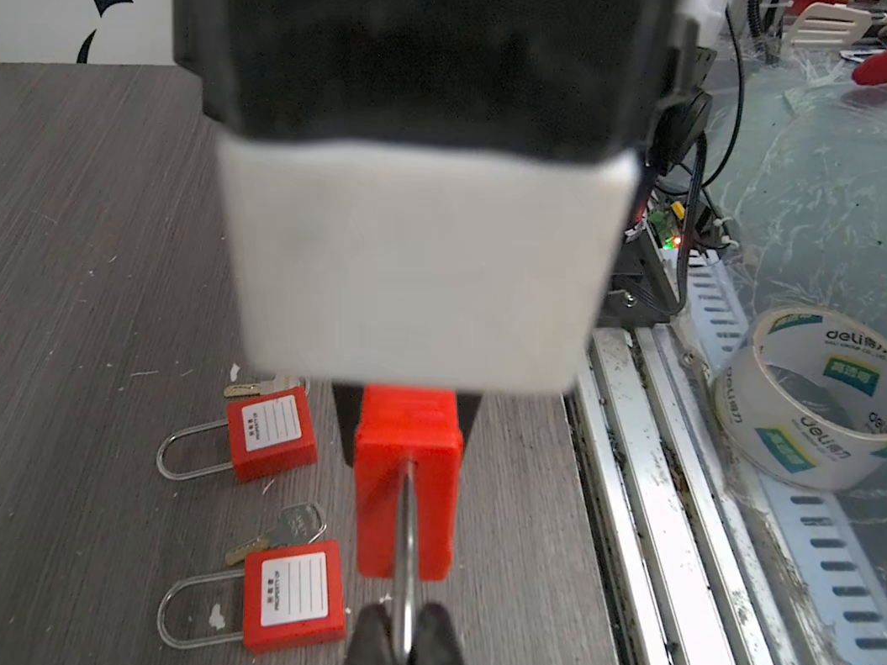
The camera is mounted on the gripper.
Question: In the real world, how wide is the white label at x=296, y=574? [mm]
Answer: I'd estimate 31 millimeters.

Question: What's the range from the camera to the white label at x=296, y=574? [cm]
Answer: Estimated at 26.7 centimeters.

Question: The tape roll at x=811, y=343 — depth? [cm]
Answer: 34.1 centimeters from the camera.

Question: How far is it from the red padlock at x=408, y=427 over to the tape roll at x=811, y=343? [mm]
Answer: Roughly 339 millimeters in a straight line.

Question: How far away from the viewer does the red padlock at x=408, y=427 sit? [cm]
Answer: Somewhere near 10.9 centimeters.

